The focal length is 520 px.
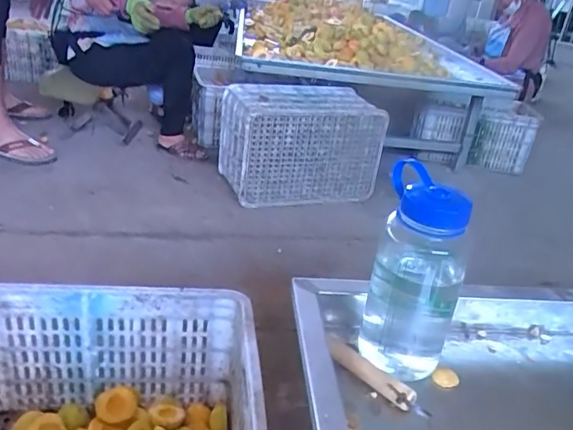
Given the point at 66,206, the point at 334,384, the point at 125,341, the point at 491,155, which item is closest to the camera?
the point at 334,384

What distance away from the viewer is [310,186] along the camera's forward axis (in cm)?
179.4

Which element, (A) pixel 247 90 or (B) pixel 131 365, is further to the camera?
(A) pixel 247 90

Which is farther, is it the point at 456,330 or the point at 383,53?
the point at 383,53

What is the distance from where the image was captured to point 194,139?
7.176ft

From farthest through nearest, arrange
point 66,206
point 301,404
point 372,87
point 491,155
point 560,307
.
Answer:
point 491,155 > point 372,87 > point 66,206 > point 301,404 > point 560,307

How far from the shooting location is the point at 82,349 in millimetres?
877

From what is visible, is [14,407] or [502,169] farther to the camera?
[502,169]

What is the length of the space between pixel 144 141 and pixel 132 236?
29.33 inches

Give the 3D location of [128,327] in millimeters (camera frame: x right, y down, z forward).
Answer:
(-266, 190, 873)

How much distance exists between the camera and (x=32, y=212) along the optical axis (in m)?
1.586

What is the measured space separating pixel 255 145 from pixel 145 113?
95.3cm

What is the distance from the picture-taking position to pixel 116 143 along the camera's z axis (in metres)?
2.102

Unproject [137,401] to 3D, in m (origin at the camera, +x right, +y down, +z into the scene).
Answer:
(-0.266, 0.334, 0.925)

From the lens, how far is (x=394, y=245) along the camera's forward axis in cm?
54.0

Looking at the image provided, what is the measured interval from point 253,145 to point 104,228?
20.45 inches

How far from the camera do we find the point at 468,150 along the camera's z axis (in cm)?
219.8

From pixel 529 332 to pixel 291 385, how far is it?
0.536 m

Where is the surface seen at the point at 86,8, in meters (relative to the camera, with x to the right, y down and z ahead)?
(-0.738, -0.761, 1.909)

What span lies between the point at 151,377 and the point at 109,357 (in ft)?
0.273

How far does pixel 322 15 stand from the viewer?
2.674 meters

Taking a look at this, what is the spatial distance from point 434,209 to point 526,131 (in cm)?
194.4

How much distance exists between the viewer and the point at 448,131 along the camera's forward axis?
220.8 centimetres
